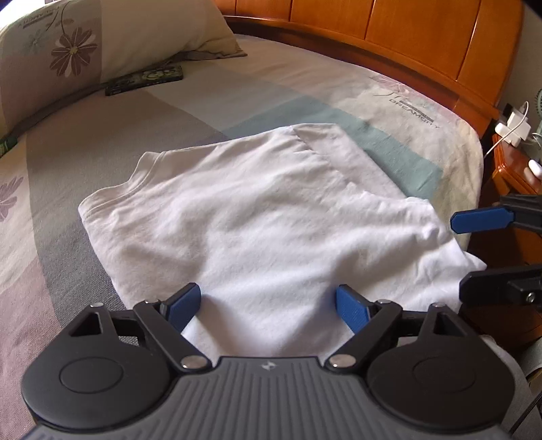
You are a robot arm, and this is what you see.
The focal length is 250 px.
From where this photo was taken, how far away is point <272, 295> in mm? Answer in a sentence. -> It's roughly 154 mm from the lens.
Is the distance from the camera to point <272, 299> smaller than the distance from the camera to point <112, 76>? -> Yes
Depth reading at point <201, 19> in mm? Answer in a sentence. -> It's about 407 mm away.
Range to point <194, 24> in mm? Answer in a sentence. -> That's 404 mm.
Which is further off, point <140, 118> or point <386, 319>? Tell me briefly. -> Point <140, 118>, I'd say.
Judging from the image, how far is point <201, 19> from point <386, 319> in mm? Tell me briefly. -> About 631 mm, straight-line.
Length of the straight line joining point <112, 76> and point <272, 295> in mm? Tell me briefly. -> About 531 mm, straight-line.
